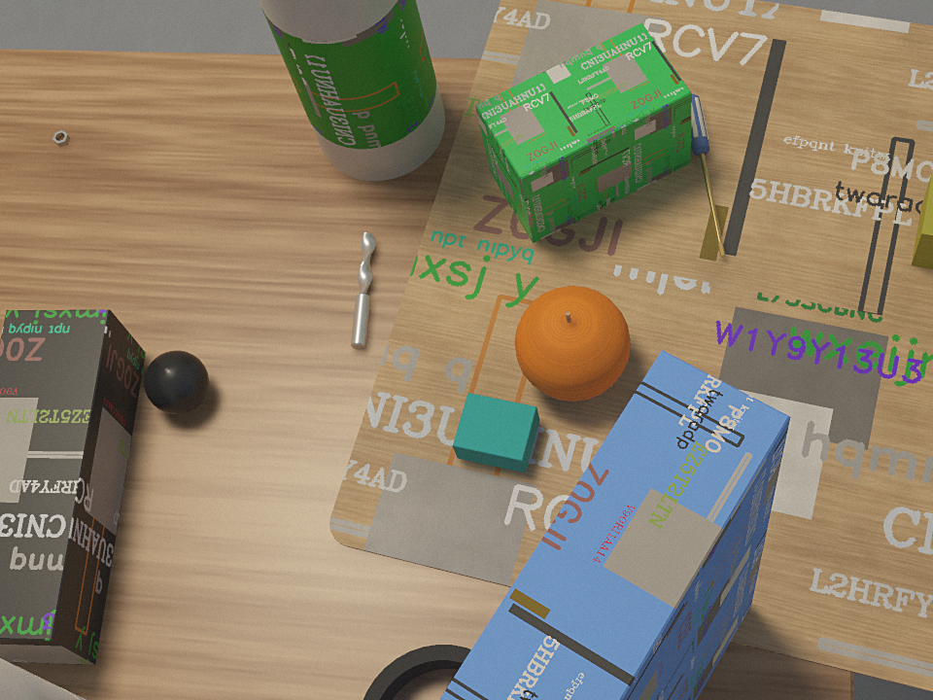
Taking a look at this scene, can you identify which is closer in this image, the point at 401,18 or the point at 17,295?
the point at 401,18

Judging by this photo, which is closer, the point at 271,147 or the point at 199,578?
the point at 199,578

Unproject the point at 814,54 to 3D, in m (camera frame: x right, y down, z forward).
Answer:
(0.231, -0.195, 0.939)

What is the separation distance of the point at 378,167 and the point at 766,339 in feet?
0.900

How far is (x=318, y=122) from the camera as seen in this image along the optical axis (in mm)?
903

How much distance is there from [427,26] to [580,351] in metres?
1.244

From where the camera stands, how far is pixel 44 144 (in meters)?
0.995

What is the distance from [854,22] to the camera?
0.945 m

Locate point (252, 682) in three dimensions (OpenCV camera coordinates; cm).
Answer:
(-12.4, 19.2, 82.0)

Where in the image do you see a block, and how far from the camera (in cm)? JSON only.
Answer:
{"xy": [496, 433], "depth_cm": 83.6}

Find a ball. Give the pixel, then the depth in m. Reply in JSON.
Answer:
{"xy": [176, 382], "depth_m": 0.863}

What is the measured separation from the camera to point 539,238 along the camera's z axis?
908 millimetres

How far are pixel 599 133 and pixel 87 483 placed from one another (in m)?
0.363

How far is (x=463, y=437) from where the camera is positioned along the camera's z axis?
2.749 feet

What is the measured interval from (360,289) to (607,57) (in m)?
0.213

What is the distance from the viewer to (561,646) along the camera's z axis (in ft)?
1.670

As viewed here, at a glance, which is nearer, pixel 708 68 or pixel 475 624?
pixel 475 624

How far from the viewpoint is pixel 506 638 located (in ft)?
1.682

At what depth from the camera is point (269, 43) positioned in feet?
6.525
